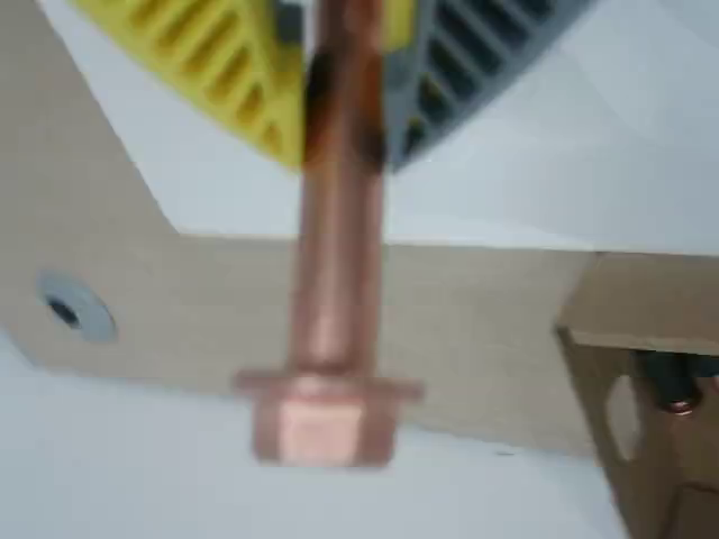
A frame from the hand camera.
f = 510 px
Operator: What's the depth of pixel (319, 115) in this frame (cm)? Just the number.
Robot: 9.3
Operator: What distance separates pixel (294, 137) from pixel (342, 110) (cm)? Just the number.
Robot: 1.0
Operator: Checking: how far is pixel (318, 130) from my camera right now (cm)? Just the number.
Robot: 9.3
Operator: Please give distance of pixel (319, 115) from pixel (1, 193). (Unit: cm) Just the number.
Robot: 31.3
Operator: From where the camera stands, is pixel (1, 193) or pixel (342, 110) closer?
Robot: pixel (342, 110)
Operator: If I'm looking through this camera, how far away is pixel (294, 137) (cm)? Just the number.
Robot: 9.3
